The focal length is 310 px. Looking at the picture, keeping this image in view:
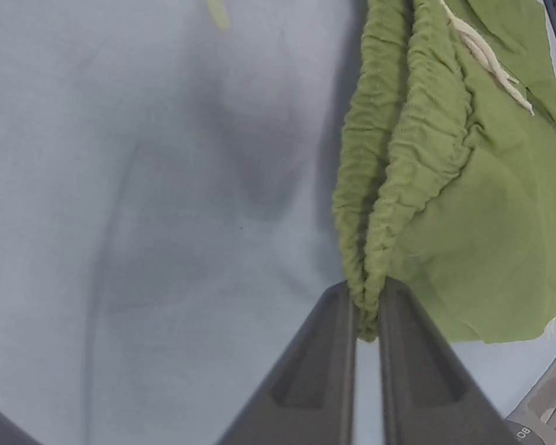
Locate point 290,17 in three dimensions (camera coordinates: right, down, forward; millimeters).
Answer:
(1, -83, 109)

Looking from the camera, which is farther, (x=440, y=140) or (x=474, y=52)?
(x=474, y=52)

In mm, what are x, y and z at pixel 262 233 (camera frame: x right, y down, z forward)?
(-6, 4, 114)

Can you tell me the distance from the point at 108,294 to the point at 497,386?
0.306m

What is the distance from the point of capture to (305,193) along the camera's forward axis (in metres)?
0.121

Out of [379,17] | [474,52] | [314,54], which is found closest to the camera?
[379,17]

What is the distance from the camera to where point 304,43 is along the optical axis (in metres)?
0.114

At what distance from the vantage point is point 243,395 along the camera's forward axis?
0.371 ft

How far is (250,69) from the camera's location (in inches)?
4.13

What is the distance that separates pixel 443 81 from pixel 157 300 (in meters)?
0.125

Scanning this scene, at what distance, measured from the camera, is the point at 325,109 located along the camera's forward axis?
0.122 m

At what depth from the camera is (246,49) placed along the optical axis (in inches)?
4.06

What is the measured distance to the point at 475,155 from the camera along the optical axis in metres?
0.106

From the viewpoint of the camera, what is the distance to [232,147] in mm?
106

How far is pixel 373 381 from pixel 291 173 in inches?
4.29

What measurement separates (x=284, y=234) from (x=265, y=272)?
0.61 inches

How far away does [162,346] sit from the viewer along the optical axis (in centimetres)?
9.9

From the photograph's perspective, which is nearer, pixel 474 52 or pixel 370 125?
pixel 370 125

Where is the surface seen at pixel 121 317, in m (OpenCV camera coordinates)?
(-0.048, 0.030, 0.093)

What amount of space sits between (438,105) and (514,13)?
207mm

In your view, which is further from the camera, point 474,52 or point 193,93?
point 474,52

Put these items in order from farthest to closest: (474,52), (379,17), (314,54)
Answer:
(474,52)
(314,54)
(379,17)
